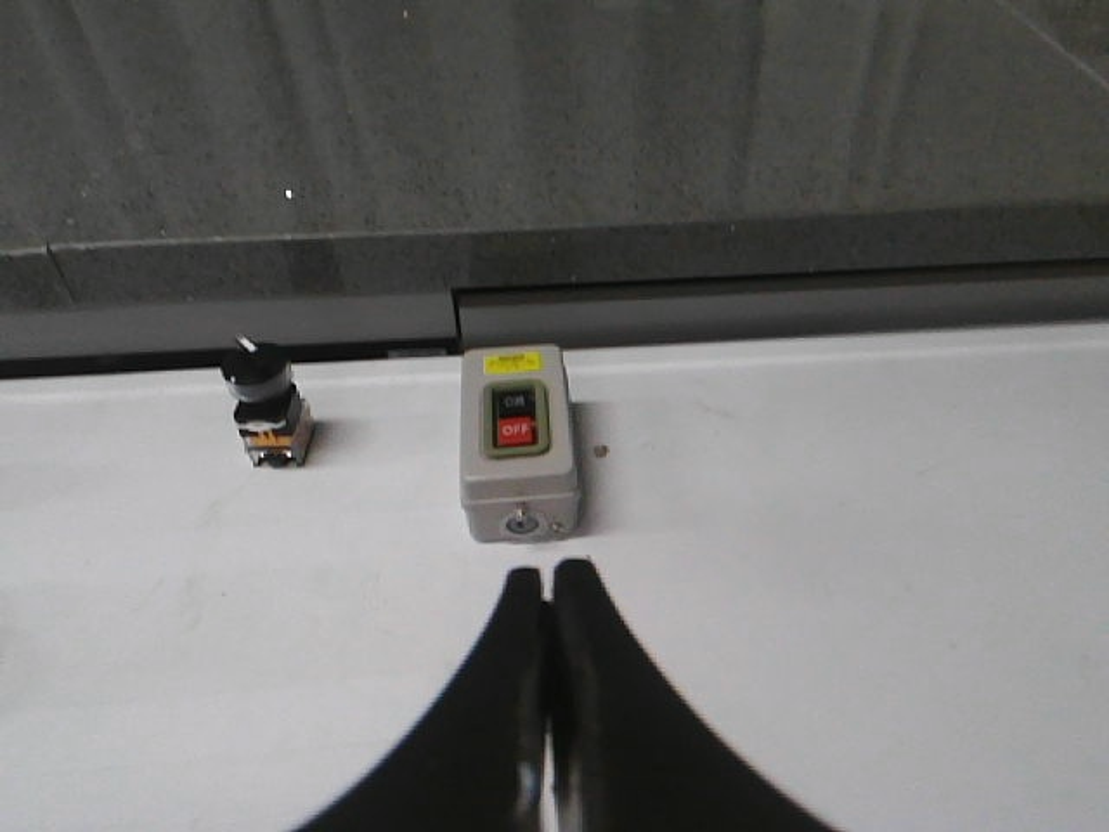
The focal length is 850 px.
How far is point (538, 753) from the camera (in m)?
0.07
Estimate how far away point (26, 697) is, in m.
0.38
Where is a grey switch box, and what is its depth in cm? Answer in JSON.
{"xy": [522, 493], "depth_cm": 41.1}
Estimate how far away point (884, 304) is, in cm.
54.2
